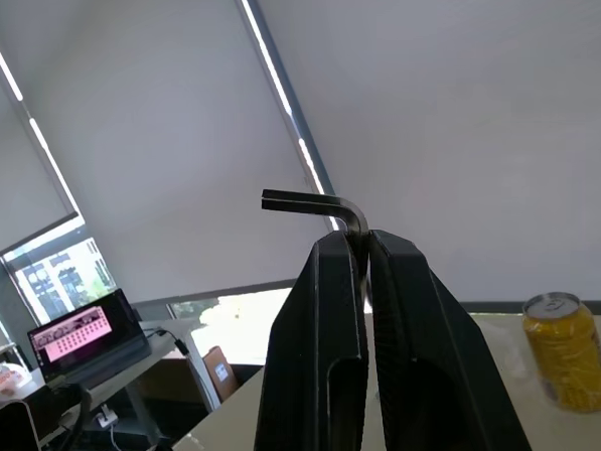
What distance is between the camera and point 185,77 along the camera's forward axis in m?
0.889

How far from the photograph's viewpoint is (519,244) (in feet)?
2.056

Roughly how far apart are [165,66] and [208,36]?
151 millimetres

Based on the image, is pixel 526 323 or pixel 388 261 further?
pixel 526 323

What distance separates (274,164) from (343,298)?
807 mm

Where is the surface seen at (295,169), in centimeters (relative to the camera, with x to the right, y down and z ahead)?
(-1.0, -11.7, 84.0)

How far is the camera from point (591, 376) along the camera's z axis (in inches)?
14.21

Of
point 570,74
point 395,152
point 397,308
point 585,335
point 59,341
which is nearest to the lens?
point 397,308

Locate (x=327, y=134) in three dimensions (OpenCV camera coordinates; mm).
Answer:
(53, -176, 768)

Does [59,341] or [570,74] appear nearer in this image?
[570,74]

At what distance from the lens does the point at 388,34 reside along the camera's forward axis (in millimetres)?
613

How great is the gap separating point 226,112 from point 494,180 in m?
0.562

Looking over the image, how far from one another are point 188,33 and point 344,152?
0.426m

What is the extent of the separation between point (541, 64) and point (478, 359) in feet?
1.884

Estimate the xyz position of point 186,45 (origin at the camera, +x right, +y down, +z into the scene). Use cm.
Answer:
(-24.5, -38.8, 85.5)

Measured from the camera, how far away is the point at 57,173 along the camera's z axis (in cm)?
135.3

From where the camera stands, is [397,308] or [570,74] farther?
[570,74]

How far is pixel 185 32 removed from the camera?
842 millimetres

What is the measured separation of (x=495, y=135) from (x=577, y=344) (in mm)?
327

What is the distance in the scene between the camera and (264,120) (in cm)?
83.2

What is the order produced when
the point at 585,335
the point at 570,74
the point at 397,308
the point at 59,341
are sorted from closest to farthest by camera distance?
the point at 397,308
the point at 585,335
the point at 570,74
the point at 59,341

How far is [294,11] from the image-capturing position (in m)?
0.699

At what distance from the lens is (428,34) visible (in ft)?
1.888
